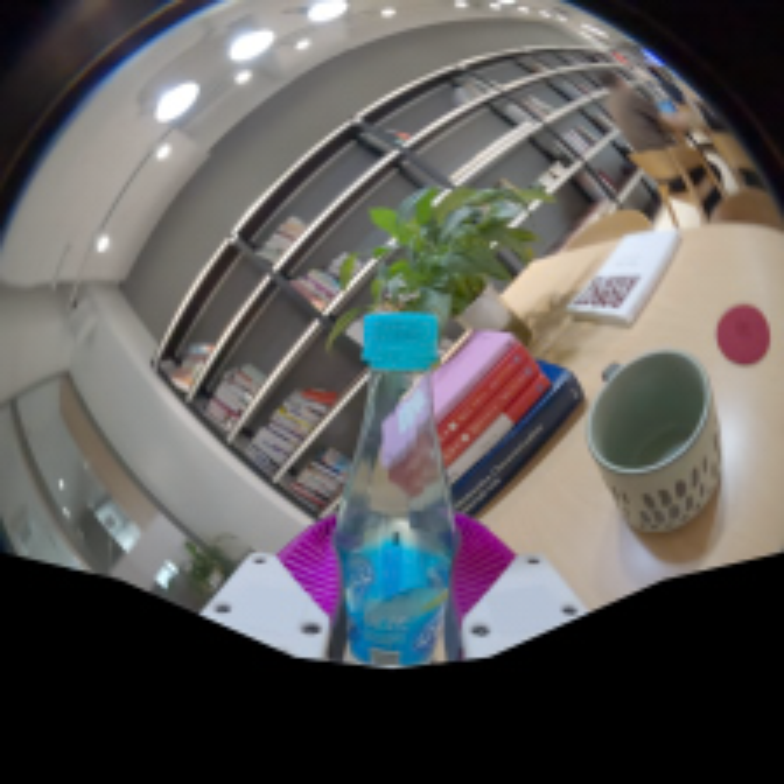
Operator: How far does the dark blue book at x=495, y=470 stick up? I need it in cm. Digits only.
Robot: 4.7
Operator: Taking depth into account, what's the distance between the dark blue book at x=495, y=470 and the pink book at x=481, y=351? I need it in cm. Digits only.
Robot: 13.9
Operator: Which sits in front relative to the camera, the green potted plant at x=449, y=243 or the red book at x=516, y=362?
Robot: red book
